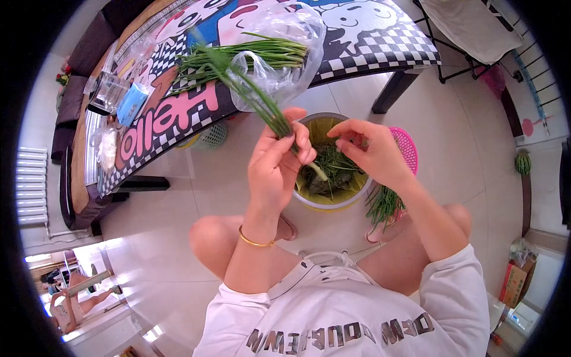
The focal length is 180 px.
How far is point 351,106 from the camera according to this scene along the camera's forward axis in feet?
4.11

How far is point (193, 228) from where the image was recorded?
12.68 inches

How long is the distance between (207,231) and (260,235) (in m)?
0.13

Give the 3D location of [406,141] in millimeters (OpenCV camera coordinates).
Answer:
(482, -179, 671)

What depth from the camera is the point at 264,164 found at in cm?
20.9

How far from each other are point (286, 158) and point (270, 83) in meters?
0.15

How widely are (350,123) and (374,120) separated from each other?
62.1 centimetres

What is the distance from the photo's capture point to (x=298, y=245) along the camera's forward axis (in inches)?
29.54

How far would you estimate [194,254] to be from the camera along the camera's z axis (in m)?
0.30

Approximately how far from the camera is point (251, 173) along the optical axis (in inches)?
8.70

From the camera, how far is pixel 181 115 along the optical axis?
1.176 feet

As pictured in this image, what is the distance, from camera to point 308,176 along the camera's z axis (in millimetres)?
636

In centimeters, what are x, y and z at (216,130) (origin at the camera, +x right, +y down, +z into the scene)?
(-32.9, -22.1, 69.5)

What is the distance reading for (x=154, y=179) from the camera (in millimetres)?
830

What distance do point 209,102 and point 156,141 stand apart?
185mm

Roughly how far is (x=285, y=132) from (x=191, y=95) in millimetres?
312

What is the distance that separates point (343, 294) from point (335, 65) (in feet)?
1.50

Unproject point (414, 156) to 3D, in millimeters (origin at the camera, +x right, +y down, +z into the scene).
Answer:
(515, -114, 662)
